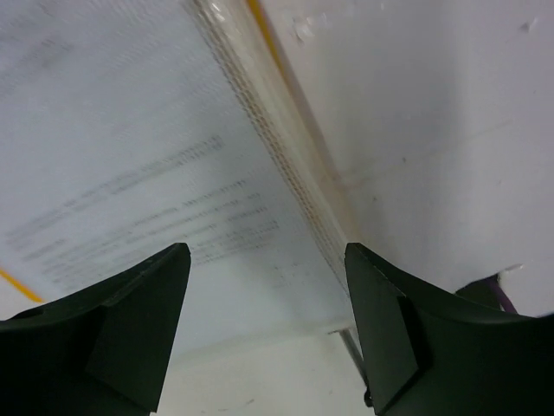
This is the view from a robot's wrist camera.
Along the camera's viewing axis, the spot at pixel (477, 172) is 8.2 in out.
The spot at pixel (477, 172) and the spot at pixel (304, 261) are 4.9 in apart.
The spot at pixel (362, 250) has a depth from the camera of 5.0 in.
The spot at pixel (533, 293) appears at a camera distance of 10.6 in.
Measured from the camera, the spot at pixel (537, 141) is 7.8 in away.
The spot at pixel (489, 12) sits 6.4 in from the camera.
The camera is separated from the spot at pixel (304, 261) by 9.4 in.
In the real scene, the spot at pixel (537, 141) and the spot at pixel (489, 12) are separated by 3.3 in, point to point.
